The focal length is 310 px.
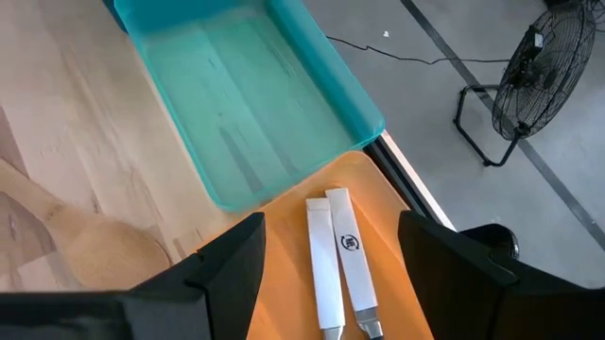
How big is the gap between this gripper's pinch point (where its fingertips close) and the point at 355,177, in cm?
22.2

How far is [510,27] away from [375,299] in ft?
7.29

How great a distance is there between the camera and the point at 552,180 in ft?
4.93

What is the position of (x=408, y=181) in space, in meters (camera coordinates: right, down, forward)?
(0.115, 0.012, 0.351)

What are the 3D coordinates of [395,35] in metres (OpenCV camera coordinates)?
(0.468, -0.734, 1.645)

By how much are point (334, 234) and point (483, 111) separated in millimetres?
1576

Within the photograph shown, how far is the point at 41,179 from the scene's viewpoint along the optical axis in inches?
11.40

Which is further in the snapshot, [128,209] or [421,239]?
[128,209]

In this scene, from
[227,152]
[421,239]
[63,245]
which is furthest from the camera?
[227,152]

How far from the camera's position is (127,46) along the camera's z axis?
36.1 centimetres

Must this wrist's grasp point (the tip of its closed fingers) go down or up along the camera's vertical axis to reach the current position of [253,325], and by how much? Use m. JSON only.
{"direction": "down", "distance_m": 0.124}

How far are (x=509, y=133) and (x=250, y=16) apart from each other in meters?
1.25

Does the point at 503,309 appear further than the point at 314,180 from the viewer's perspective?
No

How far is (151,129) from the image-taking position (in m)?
0.33

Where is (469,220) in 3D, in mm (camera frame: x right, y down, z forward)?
(702, 216, 1333)

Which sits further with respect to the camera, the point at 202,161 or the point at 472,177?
the point at 472,177

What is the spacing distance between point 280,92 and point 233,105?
60 millimetres

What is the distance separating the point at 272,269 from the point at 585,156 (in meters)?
2.00

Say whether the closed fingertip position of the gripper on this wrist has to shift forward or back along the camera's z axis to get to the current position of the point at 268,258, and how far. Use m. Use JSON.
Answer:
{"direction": "forward", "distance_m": 0.197}

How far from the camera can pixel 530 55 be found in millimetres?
1179

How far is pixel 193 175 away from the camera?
0.32 m

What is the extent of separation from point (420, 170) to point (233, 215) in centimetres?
120.5

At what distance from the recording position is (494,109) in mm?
1428

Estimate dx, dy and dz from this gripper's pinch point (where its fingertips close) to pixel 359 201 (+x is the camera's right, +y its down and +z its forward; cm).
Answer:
(4.6, 1.5, 23.2)

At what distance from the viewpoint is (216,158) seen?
0.33 metres

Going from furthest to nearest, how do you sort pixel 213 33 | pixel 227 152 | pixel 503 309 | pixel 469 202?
pixel 469 202 → pixel 213 33 → pixel 227 152 → pixel 503 309

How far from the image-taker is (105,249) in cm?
27.4
